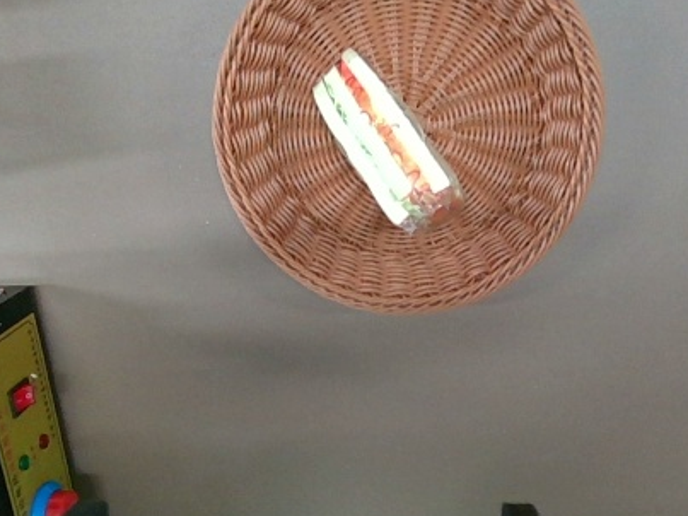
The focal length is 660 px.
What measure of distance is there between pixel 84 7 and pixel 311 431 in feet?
1.38

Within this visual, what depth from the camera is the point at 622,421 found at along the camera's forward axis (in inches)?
24.25

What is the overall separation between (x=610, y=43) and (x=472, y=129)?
12.7 cm

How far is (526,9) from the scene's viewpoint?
0.49 m

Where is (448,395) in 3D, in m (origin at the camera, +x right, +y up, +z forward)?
(0.099, -0.131, 0.621)

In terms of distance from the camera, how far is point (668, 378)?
602 millimetres

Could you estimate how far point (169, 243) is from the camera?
1.965 ft

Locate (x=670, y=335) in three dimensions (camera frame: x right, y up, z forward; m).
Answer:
(0.297, -0.071, 0.590)

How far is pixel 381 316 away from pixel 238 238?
147 mm

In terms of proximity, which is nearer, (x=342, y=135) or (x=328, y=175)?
(x=342, y=135)

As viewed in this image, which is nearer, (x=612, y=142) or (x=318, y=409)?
(x=612, y=142)

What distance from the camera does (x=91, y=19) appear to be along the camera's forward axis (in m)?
0.55

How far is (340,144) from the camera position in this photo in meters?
0.49

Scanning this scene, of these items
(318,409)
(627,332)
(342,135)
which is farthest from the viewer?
(318,409)

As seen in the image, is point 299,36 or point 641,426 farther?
point 641,426

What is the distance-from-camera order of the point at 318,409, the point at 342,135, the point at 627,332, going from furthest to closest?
1. the point at 318,409
2. the point at 627,332
3. the point at 342,135

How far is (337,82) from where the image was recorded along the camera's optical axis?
1.674 ft

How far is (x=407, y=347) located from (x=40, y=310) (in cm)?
34.6

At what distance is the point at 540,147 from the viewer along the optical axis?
0.54m

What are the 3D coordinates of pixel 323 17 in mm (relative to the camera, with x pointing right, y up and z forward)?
(-16, 186, 528)

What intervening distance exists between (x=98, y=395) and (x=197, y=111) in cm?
29.3

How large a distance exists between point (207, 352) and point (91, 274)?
0.419 feet

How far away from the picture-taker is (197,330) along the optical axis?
2.034ft
